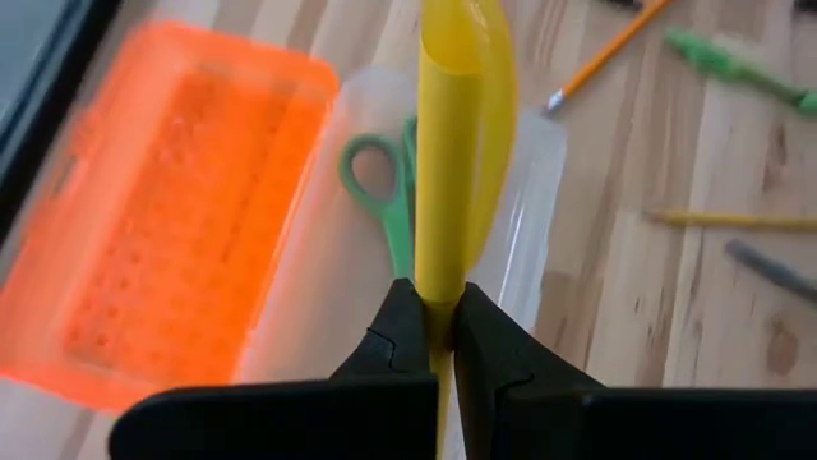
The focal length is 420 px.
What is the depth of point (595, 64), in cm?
27.6
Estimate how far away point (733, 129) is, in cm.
27.0
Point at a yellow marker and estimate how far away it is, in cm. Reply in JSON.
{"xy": [466, 104], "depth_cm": 6.6}
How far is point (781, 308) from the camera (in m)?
0.246
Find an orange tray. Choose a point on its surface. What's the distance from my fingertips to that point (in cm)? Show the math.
Where the fingertips would meet: at (449, 306), depth ~ 11.0 cm
Orange tray: at (143, 275), depth ~ 24.7 cm
Ahead = object depth - fingertip depth = 24.7 - 11.0 = 13.7 cm
Right of the fingertips ~ -17.1 cm
Down from the fingertips ~ 0.6 cm
Distance = sqrt(ahead**2 + right**2 + down**2) = sqrt(13.7**2 + (-17.1)**2 + 0.6**2) = 21.9 cm
